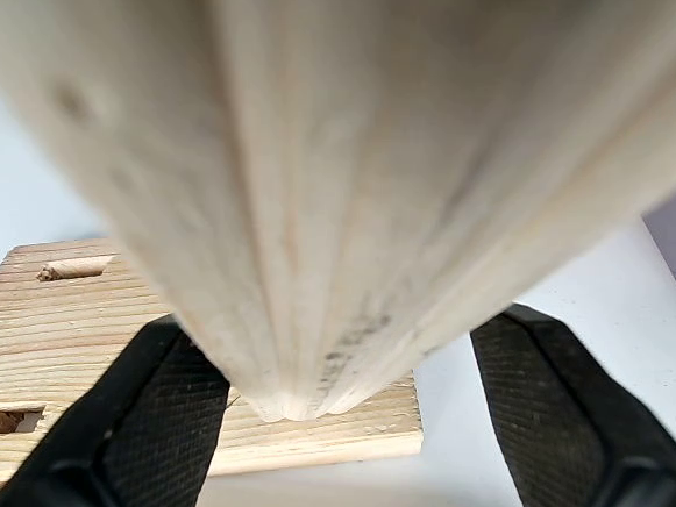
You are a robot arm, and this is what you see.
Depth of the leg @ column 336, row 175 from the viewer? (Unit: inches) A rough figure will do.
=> 2 inches
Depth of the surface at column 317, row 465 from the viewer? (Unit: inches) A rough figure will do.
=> 6 inches
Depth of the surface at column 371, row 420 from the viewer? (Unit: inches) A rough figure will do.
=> 5 inches
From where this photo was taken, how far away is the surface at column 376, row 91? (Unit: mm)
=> 44 millimeters
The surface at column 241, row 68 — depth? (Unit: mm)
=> 42 millimeters
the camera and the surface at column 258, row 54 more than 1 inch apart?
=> yep
